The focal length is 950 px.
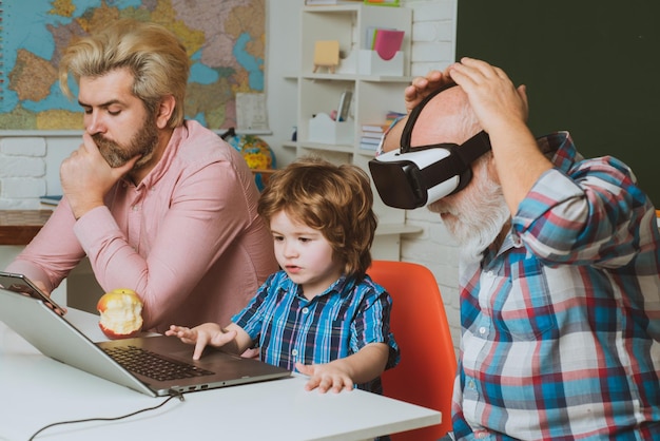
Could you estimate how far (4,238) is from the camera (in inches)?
111

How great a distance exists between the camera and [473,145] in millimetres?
1333

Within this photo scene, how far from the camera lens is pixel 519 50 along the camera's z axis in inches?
131

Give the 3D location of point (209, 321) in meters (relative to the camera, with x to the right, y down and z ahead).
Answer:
(-0.28, 0.23, 2.20)

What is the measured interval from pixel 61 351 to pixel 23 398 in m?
0.15

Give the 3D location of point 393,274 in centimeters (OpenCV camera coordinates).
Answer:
(14, 12, 203)

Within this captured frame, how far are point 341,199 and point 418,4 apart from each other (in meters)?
2.27

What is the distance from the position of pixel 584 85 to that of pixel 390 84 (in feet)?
3.43

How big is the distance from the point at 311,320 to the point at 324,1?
2499 millimetres

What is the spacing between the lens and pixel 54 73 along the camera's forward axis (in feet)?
12.5

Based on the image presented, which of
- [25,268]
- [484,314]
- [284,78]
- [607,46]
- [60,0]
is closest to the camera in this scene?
[484,314]

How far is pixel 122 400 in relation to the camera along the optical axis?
4.52 ft

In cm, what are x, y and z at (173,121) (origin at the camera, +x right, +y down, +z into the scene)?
(-37, -23, 226)

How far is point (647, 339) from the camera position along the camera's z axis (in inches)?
51.8

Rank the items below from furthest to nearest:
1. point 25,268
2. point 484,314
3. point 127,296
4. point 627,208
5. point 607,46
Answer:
point 607,46 → point 25,268 → point 127,296 → point 484,314 → point 627,208

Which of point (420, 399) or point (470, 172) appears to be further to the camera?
point (420, 399)

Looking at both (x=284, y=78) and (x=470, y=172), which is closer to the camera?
(x=470, y=172)

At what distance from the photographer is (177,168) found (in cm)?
217

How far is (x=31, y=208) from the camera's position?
3.79 metres

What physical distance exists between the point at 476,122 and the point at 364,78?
2534 millimetres

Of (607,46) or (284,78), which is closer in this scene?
(607,46)

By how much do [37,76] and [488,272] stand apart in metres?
2.81

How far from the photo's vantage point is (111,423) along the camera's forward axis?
1273mm
